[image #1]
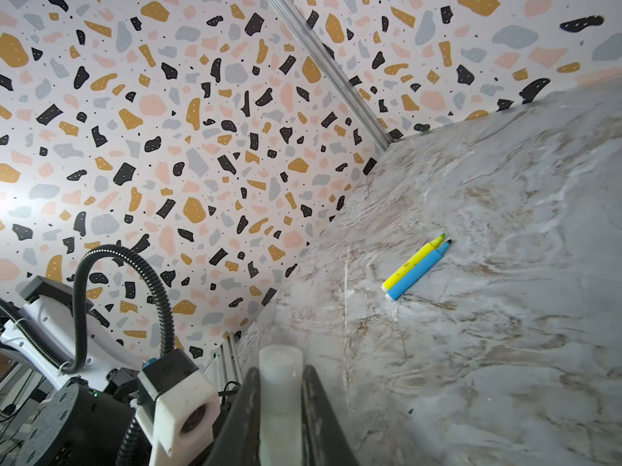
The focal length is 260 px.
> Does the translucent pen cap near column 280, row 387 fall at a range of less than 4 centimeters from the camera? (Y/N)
N
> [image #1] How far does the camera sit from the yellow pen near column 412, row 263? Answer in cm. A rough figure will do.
43
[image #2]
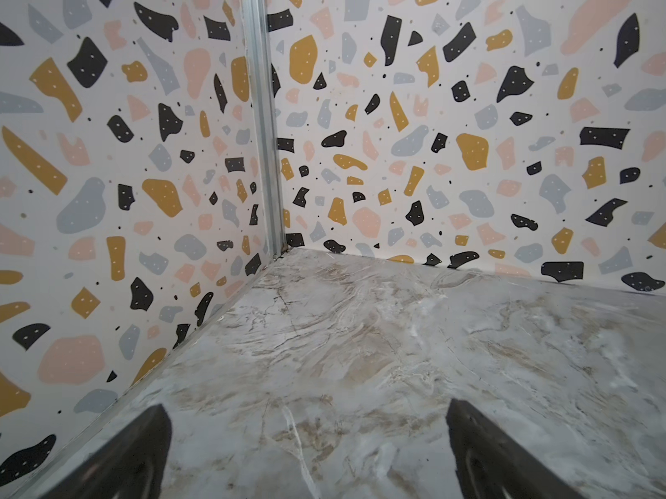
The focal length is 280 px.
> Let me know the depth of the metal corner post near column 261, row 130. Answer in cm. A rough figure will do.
54
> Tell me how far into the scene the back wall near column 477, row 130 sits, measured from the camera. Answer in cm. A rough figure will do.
47
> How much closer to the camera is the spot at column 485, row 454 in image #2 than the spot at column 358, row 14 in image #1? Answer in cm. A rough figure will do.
53
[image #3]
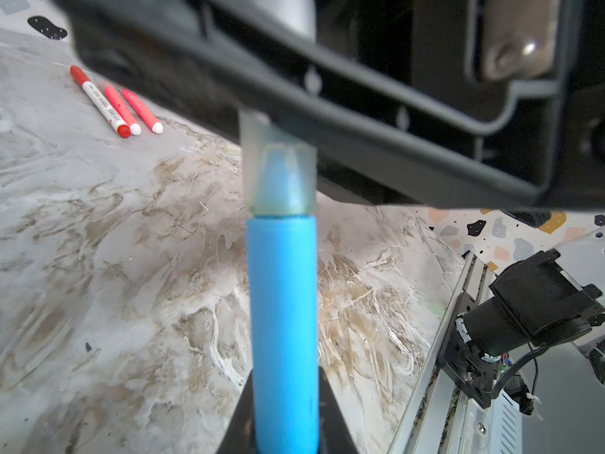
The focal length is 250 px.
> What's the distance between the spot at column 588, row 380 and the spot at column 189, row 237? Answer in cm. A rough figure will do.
74
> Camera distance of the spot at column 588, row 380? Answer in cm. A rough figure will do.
49
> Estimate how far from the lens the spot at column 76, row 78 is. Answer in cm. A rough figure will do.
36
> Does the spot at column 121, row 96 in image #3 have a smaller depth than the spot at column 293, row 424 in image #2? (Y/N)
N
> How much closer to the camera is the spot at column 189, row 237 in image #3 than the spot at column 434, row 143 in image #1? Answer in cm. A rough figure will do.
36
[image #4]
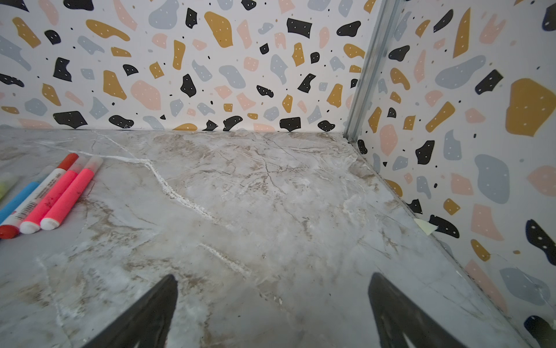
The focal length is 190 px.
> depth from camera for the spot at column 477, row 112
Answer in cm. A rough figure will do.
27
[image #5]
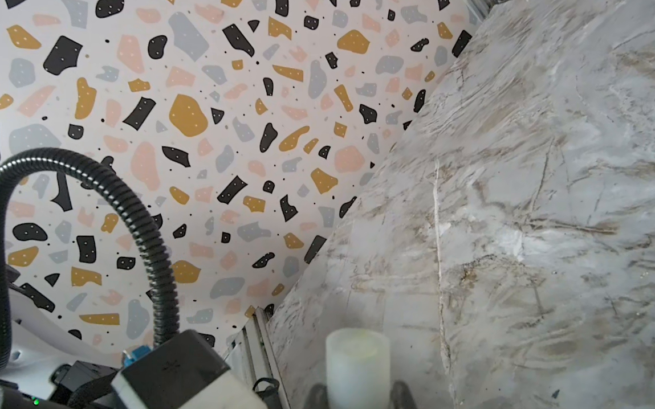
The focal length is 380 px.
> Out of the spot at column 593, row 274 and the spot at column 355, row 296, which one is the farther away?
spot at column 355, row 296
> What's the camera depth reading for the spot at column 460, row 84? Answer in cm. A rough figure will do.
63
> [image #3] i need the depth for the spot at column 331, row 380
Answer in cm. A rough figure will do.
24
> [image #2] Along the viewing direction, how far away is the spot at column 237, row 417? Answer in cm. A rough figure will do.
25
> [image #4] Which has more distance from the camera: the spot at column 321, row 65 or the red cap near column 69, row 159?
spot at column 321, row 65
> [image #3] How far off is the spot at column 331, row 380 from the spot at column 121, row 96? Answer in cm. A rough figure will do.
47
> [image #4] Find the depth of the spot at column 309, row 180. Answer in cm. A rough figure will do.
34
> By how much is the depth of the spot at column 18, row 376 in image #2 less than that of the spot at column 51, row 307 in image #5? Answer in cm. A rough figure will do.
43
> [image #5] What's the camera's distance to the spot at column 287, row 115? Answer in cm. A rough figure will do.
70
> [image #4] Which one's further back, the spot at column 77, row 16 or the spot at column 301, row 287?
spot at column 77, row 16
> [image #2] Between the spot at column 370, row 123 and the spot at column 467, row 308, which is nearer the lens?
spot at column 467, row 308
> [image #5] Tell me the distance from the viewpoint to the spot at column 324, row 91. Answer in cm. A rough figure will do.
71
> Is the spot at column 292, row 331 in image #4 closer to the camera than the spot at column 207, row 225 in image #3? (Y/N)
Y
